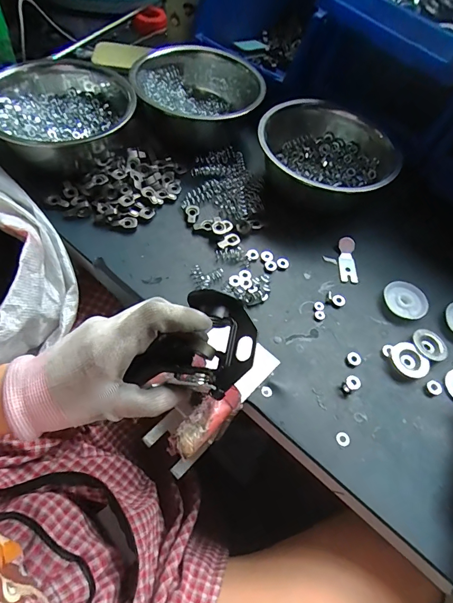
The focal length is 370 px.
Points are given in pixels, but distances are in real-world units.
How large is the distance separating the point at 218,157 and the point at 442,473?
1.471 ft

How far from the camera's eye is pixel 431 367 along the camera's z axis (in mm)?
390

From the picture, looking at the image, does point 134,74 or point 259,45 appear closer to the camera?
point 134,74

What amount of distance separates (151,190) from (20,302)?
0.669 ft

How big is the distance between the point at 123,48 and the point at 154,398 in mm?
608

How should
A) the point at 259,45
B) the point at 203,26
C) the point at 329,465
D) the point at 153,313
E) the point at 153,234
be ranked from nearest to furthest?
the point at 153,313, the point at 329,465, the point at 153,234, the point at 203,26, the point at 259,45

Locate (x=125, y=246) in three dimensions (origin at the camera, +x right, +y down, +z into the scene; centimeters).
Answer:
(-12.0, -6.6, 43.8)

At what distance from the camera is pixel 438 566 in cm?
29.8

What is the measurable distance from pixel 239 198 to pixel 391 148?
200mm

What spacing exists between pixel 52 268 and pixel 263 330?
0.254 meters

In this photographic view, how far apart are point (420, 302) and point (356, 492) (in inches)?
8.74

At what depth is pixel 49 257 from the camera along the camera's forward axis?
42.0 centimetres

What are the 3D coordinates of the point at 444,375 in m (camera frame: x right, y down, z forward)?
(0.230, 0.078, 0.387)

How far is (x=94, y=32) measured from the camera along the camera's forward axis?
1.928 feet

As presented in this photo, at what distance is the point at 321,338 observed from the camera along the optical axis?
0.397 meters

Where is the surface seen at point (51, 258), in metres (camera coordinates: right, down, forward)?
(-0.201, -0.050, 0.422)

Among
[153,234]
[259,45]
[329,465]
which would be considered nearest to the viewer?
[329,465]

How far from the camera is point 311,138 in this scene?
1.720ft

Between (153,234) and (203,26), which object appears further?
(203,26)

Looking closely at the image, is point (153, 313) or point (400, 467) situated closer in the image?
point (153, 313)

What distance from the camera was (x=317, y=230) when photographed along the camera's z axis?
1.537ft

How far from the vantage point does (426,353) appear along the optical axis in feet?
1.283

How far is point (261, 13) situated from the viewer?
592 millimetres
